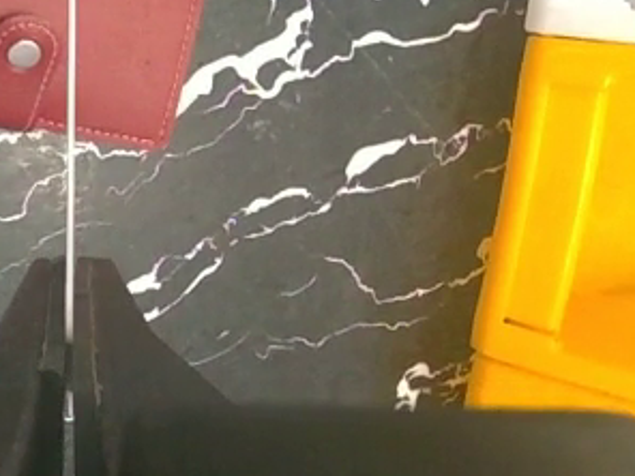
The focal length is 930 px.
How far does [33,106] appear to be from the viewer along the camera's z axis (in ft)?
0.849

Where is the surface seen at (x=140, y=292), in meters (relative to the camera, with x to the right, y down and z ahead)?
(-0.064, 0.020, 0.334)

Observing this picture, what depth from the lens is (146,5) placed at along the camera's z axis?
0.267 metres

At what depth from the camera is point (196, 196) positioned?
0.333m

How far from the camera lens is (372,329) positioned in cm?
38.9

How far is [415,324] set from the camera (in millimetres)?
399

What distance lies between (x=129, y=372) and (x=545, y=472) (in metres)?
0.063

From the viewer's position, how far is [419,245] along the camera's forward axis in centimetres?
38.7

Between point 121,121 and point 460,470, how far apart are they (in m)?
0.251

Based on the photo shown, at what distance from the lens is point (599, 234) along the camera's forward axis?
42.5 centimetres

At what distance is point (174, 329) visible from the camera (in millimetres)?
346

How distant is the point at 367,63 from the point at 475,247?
94mm

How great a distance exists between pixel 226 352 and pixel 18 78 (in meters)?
0.148

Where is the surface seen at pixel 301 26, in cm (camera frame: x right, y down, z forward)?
(-0.6, -7.4, 33.2)

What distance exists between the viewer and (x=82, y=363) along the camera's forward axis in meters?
0.096

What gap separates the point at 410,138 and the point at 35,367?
28.7 cm

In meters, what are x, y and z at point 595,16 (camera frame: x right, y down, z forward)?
(0.090, -0.075, 0.336)

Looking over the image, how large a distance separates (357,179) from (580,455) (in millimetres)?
328
